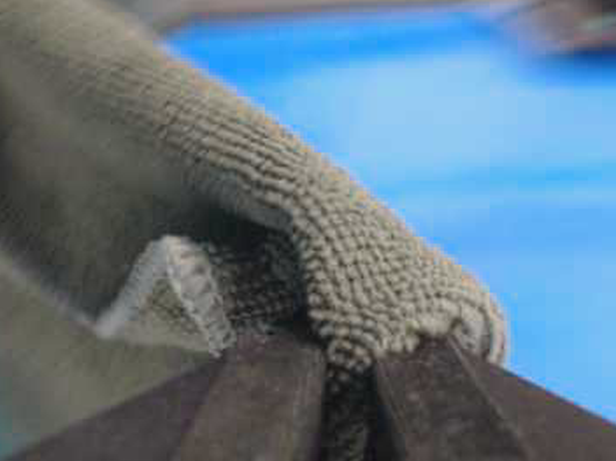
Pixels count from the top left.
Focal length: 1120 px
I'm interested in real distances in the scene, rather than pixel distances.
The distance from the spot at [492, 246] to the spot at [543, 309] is 0.055 m.
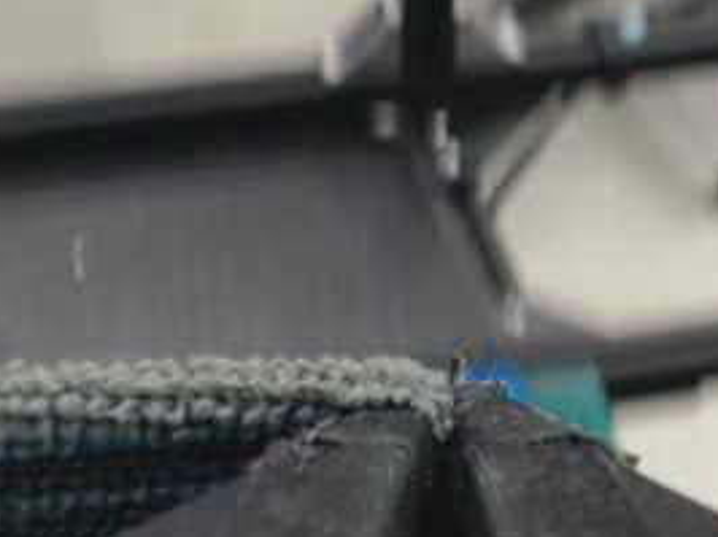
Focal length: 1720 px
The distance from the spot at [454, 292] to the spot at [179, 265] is 0.084 m.
